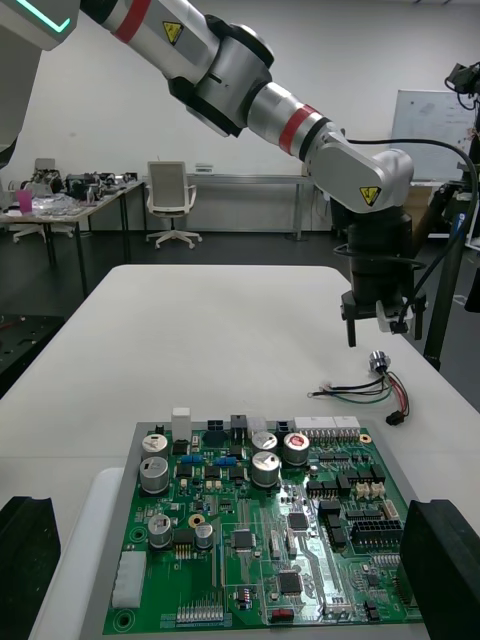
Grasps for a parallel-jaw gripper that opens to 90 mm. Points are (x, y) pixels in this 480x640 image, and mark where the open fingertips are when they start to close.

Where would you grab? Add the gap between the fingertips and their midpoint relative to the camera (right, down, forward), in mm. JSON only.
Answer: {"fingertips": [[125, 483], [185, 479]], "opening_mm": 38, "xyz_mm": [-50, 103, 250]}

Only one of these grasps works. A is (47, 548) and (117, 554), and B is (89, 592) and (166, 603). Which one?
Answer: B

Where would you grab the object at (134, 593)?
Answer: [[96, 583], [166, 583]]

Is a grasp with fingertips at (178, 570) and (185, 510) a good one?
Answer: Yes

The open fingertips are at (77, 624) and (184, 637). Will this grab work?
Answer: No

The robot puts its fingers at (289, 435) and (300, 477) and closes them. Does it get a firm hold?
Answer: Yes

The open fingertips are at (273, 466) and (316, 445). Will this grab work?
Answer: No

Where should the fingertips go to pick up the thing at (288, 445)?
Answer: [[280, 436], [315, 474]]

